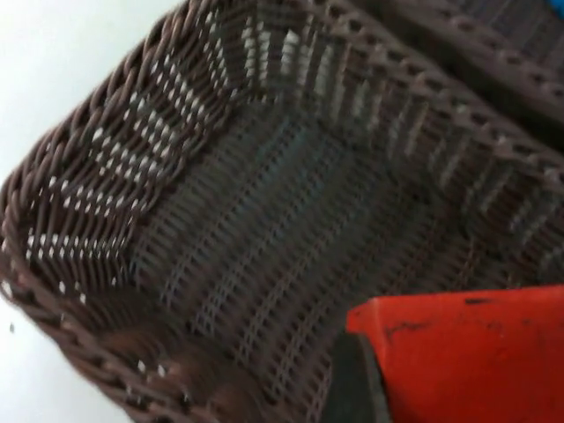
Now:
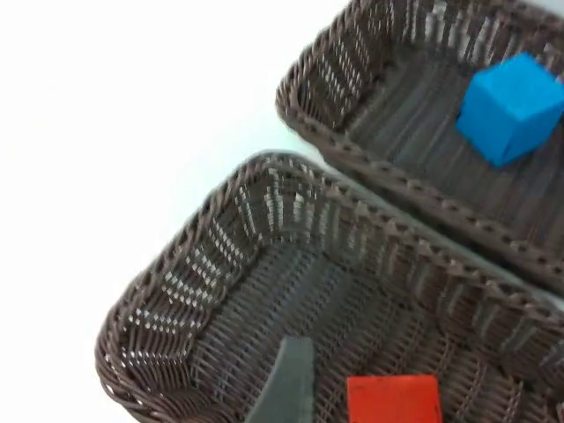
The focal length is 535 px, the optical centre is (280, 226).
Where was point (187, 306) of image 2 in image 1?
[126, 179]
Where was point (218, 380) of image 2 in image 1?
[166, 280]
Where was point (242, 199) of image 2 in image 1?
[210, 32]
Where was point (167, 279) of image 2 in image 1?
[96, 139]
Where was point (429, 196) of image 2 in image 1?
[480, 42]
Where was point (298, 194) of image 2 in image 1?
[291, 31]
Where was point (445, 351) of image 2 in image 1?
[468, 259]
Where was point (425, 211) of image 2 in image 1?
[472, 63]
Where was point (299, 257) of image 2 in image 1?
[285, 125]
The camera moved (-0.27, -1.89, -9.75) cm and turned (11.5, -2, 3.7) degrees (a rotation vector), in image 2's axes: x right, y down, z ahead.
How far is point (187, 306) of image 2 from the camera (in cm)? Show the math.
Match in image 1: (126, 179)
Lens distortion: small
Corrected for the turn = (126, 179) rotated by (-11.5, 2, -3.7) degrees = (146, 296)
Shift in x = 146 - 187 = -41 px
Pixels from centre = 146 - 280 = -134 px
Depth = (focal length * move right - pixels from centre * move ahead) / shift = (535 * (-0.27) - (-134) * (-9.75)) / (-41) = (-144.45 - 1306.5) / (-41) = -1450.95 / (-41) = 35.4 cm
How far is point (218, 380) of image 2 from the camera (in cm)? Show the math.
Match in image 1: (166, 280)
Lens distortion: small
Corrected for the turn = (166, 280) rotated by (-11.5, 2, -3.7) degrees = (188, 398)
Shift in x = 188 - 218 = -30 px
Pixels from centre = 188 - 280 = -92 px
Depth = (focal length * move right - pixels from centre * move ahead) / shift = (535 * (-0.27) - (-92) * (-9.75)) / (-30) = (-144.45 - 897) / (-30) = -1041.45 / (-30) = 34.7 cm
